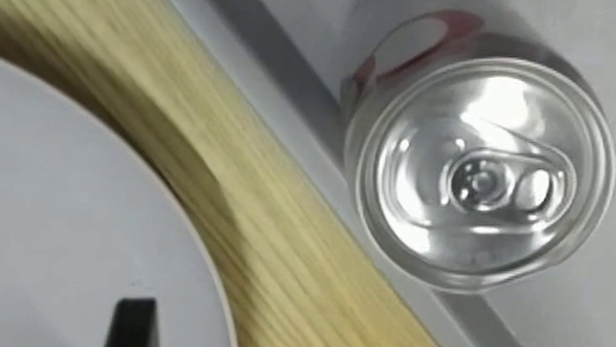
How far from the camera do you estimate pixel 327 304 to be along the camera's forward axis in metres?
0.327

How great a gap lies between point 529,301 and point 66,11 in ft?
0.629

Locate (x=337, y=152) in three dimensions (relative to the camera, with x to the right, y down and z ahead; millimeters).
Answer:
(9, -7, 288)

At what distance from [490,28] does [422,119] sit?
0.029m

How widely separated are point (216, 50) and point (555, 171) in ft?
0.398

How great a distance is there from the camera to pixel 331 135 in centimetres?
28.9

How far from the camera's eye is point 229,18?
26.9 centimetres

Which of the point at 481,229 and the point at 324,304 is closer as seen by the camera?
the point at 481,229

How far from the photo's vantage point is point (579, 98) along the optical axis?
7.20 inches

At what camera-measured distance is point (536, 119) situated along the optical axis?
0.607ft

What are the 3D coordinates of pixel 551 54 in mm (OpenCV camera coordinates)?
(50, -24, 188)

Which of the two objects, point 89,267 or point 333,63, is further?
point 89,267

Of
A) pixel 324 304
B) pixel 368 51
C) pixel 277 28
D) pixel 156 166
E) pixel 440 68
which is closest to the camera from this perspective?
pixel 440 68

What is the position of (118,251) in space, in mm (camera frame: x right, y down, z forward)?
(-70, 28, 313)

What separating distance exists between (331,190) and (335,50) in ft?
0.148

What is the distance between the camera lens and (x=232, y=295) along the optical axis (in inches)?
12.81

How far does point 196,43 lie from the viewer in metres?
0.289

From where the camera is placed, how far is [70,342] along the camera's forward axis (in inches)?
12.98

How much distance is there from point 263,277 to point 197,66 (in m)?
0.083

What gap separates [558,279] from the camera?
0.318m

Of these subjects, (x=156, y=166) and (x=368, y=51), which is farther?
(x=156, y=166)

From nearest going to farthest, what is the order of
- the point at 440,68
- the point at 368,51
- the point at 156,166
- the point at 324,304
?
the point at 440,68 < the point at 368,51 < the point at 156,166 < the point at 324,304

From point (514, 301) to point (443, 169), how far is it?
0.483 ft
